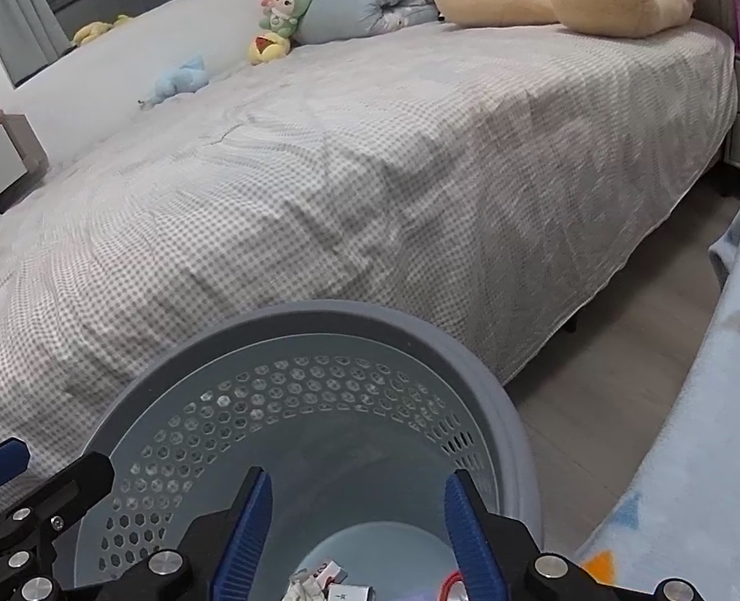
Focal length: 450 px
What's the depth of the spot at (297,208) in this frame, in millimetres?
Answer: 355 millimetres from the camera.
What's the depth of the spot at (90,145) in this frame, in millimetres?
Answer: 1355 millimetres from the camera.
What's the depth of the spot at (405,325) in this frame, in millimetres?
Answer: 227 millimetres from the camera.
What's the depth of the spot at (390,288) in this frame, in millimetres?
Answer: 414 millimetres from the camera.
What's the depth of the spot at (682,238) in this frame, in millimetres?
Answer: 904 millimetres from the camera.
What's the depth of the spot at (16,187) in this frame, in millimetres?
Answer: 1046 millimetres from the camera.
